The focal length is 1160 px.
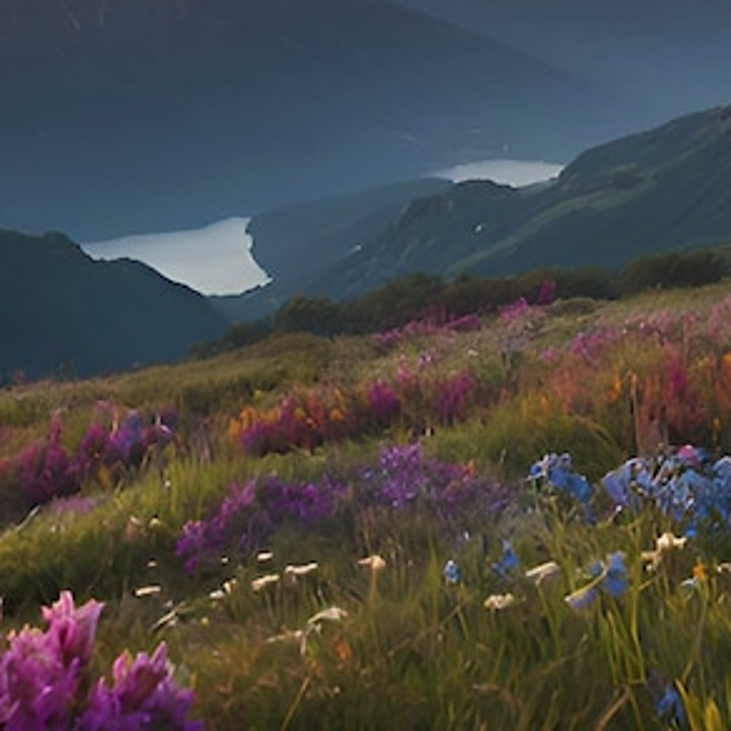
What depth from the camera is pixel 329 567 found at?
4.74 metres

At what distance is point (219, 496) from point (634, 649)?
4163 millimetres

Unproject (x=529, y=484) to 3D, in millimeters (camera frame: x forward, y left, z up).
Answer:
(5914, -839, -604)

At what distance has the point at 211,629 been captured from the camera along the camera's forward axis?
13.3 feet

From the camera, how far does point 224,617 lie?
4.43 meters

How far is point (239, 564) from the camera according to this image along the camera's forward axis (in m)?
5.80

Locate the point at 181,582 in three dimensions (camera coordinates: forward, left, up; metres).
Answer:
(5.93, 0.90, -1.06)

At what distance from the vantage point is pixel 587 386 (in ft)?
24.4

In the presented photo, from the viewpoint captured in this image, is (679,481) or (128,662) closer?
(128,662)

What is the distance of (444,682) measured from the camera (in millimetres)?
3083

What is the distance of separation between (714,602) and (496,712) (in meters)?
0.77

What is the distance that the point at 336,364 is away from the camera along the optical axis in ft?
67.3

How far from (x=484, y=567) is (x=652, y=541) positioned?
618mm

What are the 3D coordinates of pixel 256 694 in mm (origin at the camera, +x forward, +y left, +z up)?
(3207, 284, -875)

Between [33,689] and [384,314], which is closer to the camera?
[33,689]

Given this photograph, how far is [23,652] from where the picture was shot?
283cm

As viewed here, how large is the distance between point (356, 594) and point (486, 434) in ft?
11.0

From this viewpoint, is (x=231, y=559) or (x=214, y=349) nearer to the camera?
(x=231, y=559)

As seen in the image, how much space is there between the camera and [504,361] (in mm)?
11590

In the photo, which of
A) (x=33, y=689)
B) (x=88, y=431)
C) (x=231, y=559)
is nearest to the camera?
(x=33, y=689)

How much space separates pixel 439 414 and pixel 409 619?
622 centimetres

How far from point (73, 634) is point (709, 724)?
1.46m

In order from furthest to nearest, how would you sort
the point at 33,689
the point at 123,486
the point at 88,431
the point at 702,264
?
the point at 702,264
the point at 88,431
the point at 123,486
the point at 33,689
